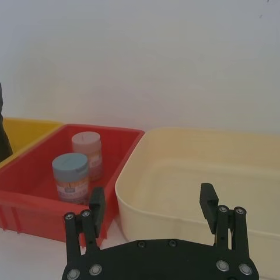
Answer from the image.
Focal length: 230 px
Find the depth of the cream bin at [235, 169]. 17 inches
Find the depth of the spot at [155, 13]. 16 inches
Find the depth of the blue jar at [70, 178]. 12 inches
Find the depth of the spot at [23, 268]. 11 inches
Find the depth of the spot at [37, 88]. 21 inches
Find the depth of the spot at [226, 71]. 16 inches
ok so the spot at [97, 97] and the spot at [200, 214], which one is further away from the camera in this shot the spot at [97, 97]
